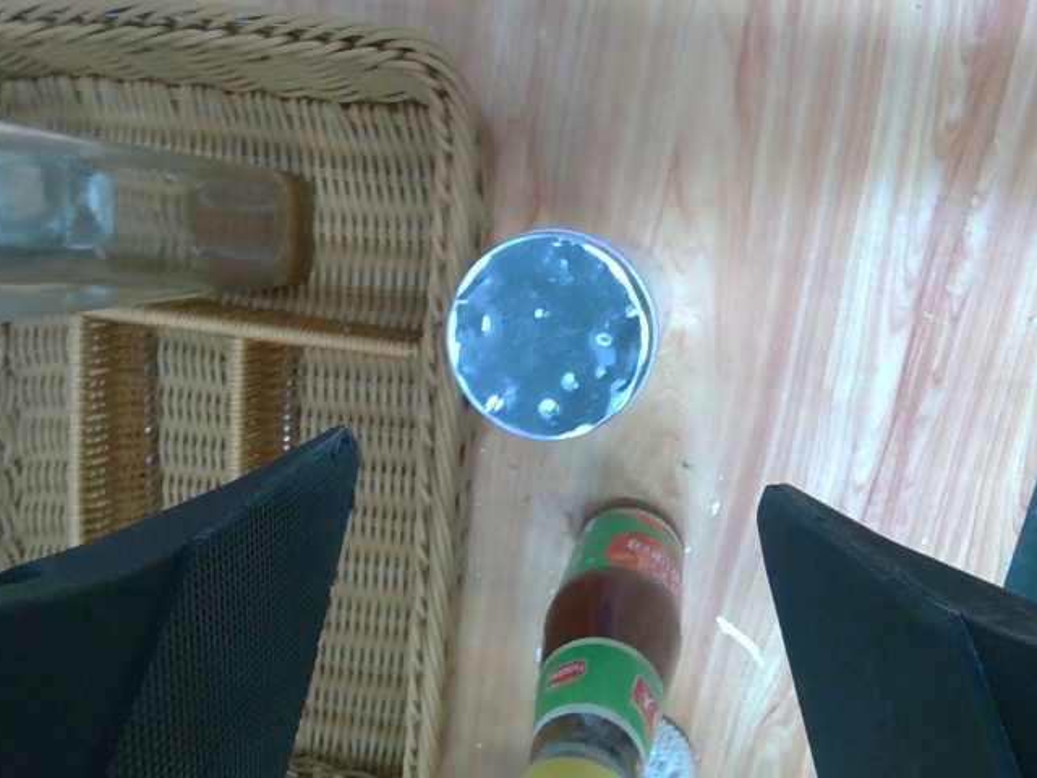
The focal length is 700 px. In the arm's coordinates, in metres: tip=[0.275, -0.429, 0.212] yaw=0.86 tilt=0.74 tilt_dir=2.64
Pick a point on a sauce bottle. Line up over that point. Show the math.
Sauce bottle: pixel (610, 644)
Where the gripper would land: (589, 437)
Offset right in the image ≈ 0.004 m
Offset up in the image ≈ -0.073 m
Image right, in the arm's axes = (cos(yaw), sin(yaw)) = (cos(0.86), sin(0.86)) = (0.652, 0.758)
Image up, in the arm's axes = (-sin(yaw), cos(yaw)) = (-0.758, 0.652)
Move = offset right · image right + offset up · image up = 0.004 · (0.652, 0.758) + (-0.073) · (-0.758, 0.652) = (0.058, -0.045) m
Target = tip + move = (0.275, -0.429) + (0.058, -0.045) = (0.333, -0.474) m
Distance to move = √(0.058² + (-0.045)²) = 0.073 m
Already lined up (within 0.02 m)? 0.073 ≥ 0.02, so no
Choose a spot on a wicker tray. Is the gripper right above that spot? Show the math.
Wicker tray: pixel (75, 420)
Where the gripper would land: (589, 437)
Offset right in the image ≈ -0.261 m
Offset up in the image ≈ -0.024 m, after correcting for the viewing angle (in raw pixels, the point is above the landing spot)
Image right, in the arm's axes = (cos(yaw), sin(yaw)) = (cos(0.86), sin(0.86)) = (0.652, 0.758)
Image up, in the arm's axes = (-sin(yaw), cos(yaw)) = (-0.758, 0.652)
Move = offset right · image right + offset up · image up = -0.261 · (0.652, 0.758) + (-0.024) · (-0.758, 0.652) = (-0.152, -0.213) m
Target = tip + move = (0.275, -0.429) + (-0.152, -0.213) = (0.123, -0.642) m
Distance to move = √((-0.152)² + (-0.213)²) = 0.262 m
Lined up (within 0.02 m)? 0.262 ≥ 0.02, so no
